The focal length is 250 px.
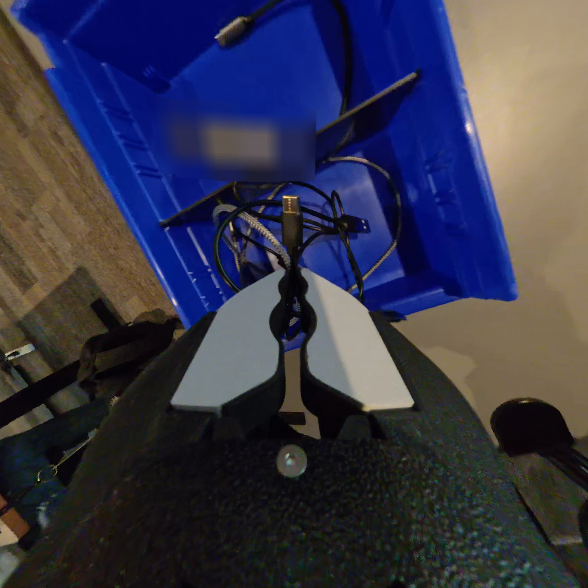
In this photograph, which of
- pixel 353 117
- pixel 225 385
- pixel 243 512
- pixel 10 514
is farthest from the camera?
pixel 10 514

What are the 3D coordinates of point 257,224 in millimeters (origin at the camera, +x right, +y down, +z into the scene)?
(-21, -39, 137)

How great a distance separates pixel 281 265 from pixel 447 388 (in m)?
0.19

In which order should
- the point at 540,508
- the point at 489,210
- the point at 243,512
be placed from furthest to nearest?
1. the point at 540,508
2. the point at 489,210
3. the point at 243,512

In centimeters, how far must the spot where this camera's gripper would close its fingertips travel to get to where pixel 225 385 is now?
8.5

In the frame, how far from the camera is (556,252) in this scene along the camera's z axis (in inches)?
8.37

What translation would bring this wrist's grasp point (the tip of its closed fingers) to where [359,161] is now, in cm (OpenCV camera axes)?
(5.8, -10.7, 7.3)

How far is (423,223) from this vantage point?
0.692 feet

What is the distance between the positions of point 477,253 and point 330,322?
4.81 inches

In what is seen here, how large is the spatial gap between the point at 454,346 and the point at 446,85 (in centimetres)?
22.5

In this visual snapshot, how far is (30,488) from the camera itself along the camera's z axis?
990 millimetres

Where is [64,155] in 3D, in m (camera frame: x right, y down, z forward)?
(-1.092, -0.661, 1.174)

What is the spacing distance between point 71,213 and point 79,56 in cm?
148.6

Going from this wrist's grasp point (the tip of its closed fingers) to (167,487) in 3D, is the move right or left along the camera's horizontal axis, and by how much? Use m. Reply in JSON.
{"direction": "left", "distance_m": 0.023}

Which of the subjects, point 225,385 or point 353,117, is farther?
point 353,117

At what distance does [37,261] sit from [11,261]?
208 mm

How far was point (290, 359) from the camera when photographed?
0.996 feet

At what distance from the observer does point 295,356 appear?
301mm

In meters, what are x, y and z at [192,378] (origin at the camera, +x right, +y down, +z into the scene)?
(-0.029, 0.024, 0.071)

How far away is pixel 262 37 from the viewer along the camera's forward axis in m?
0.21

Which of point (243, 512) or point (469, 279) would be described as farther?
point (469, 279)

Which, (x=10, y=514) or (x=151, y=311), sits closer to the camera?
(x=10, y=514)

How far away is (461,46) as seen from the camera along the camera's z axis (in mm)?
187

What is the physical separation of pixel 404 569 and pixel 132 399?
0.07 meters

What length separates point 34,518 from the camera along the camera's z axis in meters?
1.02

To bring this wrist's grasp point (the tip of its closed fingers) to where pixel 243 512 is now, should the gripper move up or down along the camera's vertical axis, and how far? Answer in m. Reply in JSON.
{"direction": "down", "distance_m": 0.048}

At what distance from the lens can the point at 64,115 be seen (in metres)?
1.12
